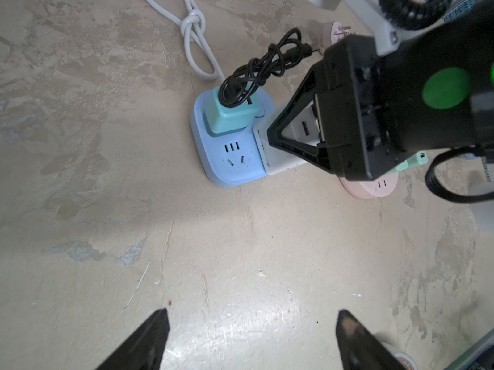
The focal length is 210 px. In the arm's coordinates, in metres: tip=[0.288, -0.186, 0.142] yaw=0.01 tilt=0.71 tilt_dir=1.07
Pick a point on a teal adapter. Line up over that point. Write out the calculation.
Teal adapter: at (229, 115)
Going straight down, the gripper lands at: (201, 249)
Error right in the image ≈ 0.010 m
Error up in the image ≈ 0.113 m
Image right, in the arm's axes = (cos(yaw), sin(yaw)) = (cos(0.01), sin(0.01)) = (1.000, 0.010)
Image up, in the arm's axes = (-sin(yaw), cos(yaw)) = (-0.010, 1.000)
Move = error right · image right + error up · image up = 0.010 · (1.000, 0.010) + 0.113 · (-0.010, 1.000) = (0.009, 0.113) m
New position = tip + move = (0.288, -0.186) + (0.009, 0.113) = (0.297, -0.073) m
Distance to move = √(0.009² + 0.113²) = 0.113 m
Lined up to begin with (within 0.02 m)? 0.113 ≥ 0.02, so no
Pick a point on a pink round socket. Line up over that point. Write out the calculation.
Pink round socket: at (375, 189)
Going straight down, the gripper lands at: (201, 249)
Error right in the image ≈ 0.234 m
Error up in the image ≈ 0.062 m
Image right, in the arm's axes = (cos(yaw), sin(yaw)) = (cos(0.01), sin(0.01)) = (1.000, 0.010)
Image up, in the arm's axes = (-sin(yaw), cos(yaw)) = (-0.010, 1.000)
Move = error right · image right + error up · image up = 0.234 · (1.000, 0.010) + 0.062 · (-0.010, 1.000) = (0.233, 0.064) m
New position = tip + move = (0.288, -0.186) + (0.233, 0.064) = (0.521, -0.122) m
Distance to move = √(0.233² + 0.064²) = 0.242 m
Lined up to begin with (within 0.02 m)? 0.242 ≥ 0.02, so no
